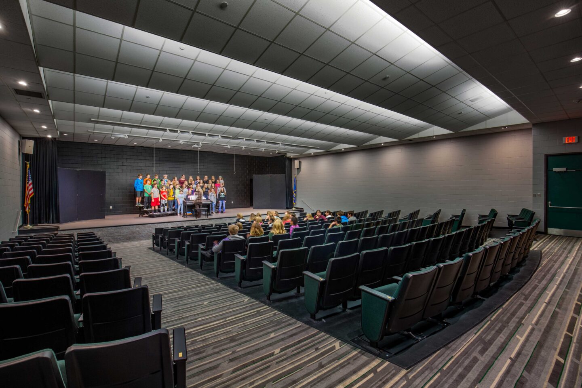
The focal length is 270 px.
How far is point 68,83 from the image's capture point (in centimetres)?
665

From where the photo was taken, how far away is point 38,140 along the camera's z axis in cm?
1115

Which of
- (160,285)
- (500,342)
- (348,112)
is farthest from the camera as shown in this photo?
(348,112)

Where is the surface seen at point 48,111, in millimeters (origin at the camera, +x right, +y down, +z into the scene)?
(-6488, -2202, 7316)

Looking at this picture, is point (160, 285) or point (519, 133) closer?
point (160, 285)

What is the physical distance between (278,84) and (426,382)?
707 centimetres

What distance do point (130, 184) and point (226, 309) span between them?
14619mm

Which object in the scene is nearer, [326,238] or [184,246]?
[326,238]

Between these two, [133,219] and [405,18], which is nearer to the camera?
[405,18]

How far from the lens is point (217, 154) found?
1870 cm

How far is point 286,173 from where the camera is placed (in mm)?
19391

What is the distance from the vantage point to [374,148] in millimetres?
14984

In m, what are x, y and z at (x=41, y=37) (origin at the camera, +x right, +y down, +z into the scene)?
(-4.25, -2.66, 4.64)

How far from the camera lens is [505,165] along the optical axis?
1054cm

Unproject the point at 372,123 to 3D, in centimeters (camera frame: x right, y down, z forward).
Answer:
(324, -277, 1081)

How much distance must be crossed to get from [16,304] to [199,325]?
69.5 inches

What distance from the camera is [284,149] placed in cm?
1728

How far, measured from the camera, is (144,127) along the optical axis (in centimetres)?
1096

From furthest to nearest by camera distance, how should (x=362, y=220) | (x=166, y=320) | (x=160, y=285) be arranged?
(x=362, y=220)
(x=160, y=285)
(x=166, y=320)

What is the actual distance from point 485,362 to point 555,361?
0.62 metres

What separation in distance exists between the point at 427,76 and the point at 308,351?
6.66m

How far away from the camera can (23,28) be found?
142 inches

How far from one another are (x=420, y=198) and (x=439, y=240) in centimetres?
923
